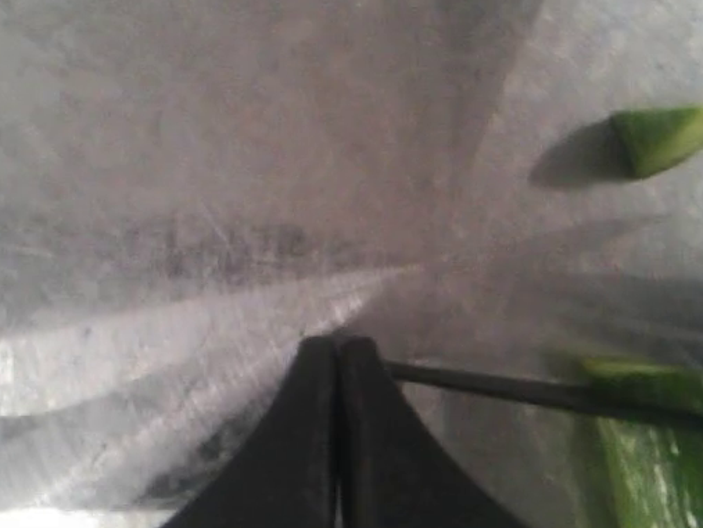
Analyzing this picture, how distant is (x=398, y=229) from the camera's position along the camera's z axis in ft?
0.430

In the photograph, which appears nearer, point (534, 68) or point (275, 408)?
point (275, 408)

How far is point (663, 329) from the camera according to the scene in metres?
0.136

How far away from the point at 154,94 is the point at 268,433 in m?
0.070

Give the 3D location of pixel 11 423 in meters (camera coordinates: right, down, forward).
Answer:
(-0.060, 0.028, 0.122)

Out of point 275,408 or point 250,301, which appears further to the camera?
point 250,301

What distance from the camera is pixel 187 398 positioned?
0.126 meters

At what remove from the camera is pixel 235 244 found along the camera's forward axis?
127 millimetres

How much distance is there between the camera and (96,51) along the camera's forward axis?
124mm

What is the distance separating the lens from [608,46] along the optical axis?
5.34 inches

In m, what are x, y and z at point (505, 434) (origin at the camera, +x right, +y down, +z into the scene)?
(0.028, 0.030, 0.128)

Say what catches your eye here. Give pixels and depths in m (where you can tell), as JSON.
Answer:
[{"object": "plate", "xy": [165, 115], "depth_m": 0.126}, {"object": "knife", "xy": [553, 395]}, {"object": "vegetable", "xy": [664, 487]}]

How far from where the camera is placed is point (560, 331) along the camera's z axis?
0.440 ft

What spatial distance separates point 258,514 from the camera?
70mm

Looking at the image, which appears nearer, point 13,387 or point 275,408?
point 275,408

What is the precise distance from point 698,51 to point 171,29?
0.342 feet

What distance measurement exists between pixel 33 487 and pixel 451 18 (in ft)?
0.378

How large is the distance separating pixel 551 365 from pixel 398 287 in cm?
3.2
